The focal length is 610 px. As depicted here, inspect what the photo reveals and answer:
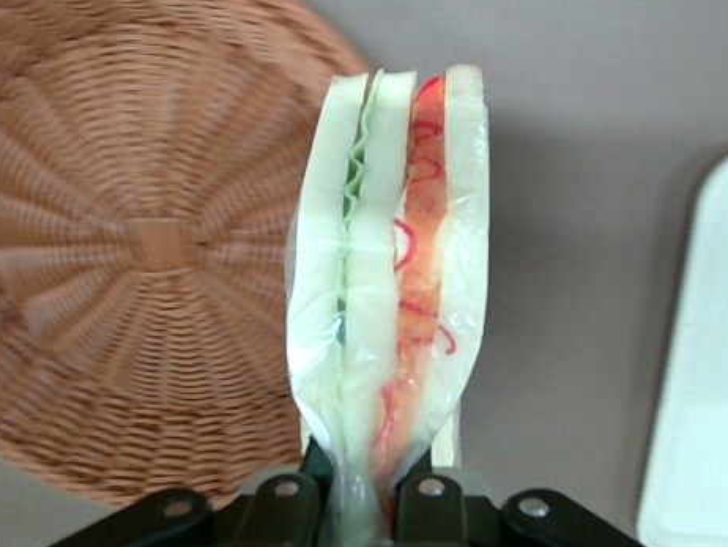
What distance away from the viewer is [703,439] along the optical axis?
13.63 inches

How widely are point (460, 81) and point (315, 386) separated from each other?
8.6 cm

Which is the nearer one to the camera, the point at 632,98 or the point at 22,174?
the point at 632,98

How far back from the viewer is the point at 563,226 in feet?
1.035

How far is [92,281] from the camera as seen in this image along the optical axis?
0.352 metres

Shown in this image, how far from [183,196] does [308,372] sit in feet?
0.712

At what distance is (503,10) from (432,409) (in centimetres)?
22.3

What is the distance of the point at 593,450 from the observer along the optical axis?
361 mm

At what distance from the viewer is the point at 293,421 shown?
35.2 centimetres

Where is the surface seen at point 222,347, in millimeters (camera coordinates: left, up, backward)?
(78, -41, -356)

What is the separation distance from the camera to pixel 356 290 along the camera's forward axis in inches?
5.30

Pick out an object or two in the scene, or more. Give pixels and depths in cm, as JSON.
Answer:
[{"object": "sandwich", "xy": [391, 314], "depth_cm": 13.3}]

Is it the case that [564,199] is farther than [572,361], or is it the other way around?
[572,361]

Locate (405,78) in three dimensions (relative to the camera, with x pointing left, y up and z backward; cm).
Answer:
(-1.1, 5.3, -16.3)

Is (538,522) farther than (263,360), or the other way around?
(263,360)

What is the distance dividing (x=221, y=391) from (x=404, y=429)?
10.10 inches

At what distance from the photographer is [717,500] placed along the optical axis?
36.0cm

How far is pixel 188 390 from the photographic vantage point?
37.0 centimetres
